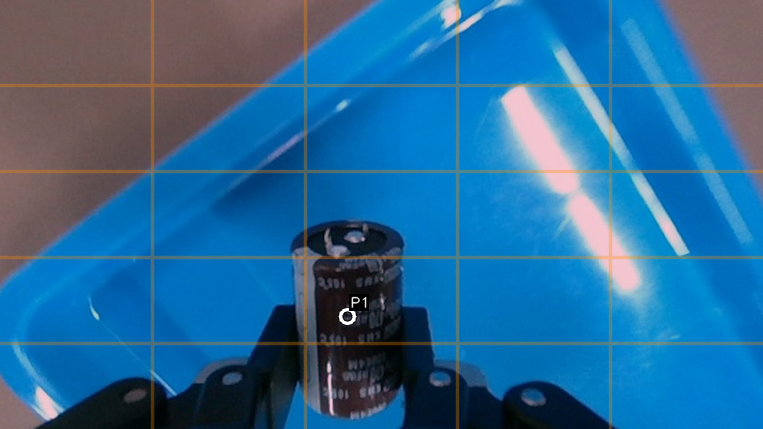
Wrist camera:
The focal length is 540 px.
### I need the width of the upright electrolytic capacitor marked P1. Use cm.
2.8

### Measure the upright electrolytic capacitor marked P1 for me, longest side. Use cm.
5.2

